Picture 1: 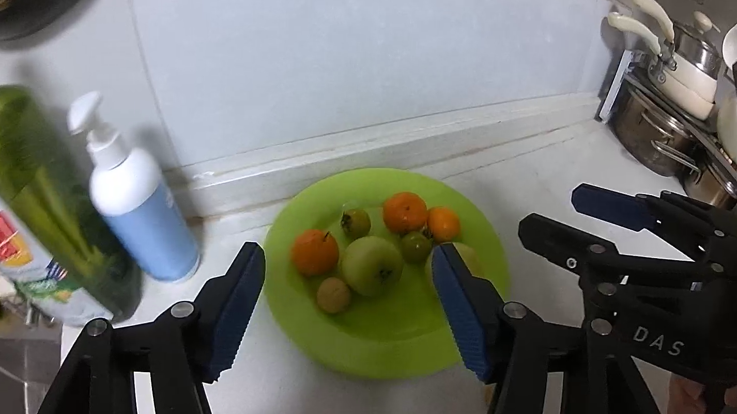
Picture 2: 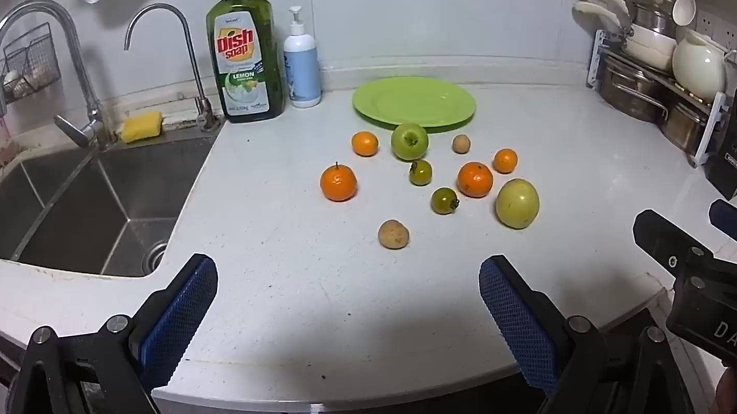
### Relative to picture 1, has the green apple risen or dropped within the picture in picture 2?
risen

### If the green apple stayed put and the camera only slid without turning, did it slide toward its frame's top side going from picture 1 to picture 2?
no

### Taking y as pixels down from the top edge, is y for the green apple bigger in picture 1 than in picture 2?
yes

